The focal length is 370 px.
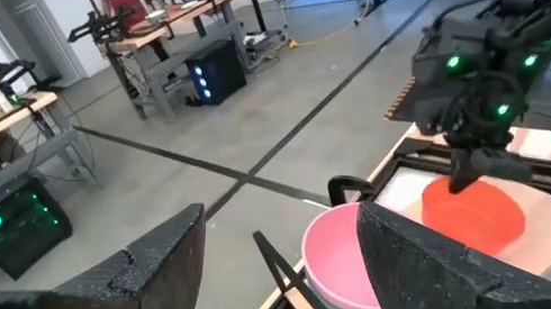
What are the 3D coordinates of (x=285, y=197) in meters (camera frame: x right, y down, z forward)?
(0.049, 0.240, 2.058)

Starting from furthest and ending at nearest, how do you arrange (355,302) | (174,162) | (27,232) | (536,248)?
(174,162), (27,232), (536,248), (355,302)

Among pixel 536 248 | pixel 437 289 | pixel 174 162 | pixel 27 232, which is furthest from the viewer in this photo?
pixel 174 162

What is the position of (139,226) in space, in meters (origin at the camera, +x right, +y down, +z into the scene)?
(-0.845, 0.448, 2.198)

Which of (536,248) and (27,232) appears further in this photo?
(27,232)

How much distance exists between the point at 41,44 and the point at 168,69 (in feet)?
10.108

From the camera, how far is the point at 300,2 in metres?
5.046

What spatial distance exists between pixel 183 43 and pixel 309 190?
238.3 centimetres

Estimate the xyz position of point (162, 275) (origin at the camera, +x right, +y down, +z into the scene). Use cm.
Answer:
(-2.1, 2.3, 6.7)

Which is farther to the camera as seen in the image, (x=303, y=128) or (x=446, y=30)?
(x=303, y=128)

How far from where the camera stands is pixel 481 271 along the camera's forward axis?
67 millimetres

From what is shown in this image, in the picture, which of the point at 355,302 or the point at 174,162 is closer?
the point at 355,302

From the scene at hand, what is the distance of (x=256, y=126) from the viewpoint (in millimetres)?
2800

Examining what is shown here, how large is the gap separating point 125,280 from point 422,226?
2.66 inches

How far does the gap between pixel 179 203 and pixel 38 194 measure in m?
0.893

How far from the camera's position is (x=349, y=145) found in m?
2.280

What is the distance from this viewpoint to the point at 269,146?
8.294ft

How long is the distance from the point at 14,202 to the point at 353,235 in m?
2.355

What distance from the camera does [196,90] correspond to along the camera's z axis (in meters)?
3.434

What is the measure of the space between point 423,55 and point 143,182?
8.100 ft

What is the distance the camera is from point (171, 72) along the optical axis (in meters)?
3.154

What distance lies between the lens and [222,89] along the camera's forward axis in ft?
10.849

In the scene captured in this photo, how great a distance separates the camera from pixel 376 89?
107.97 inches
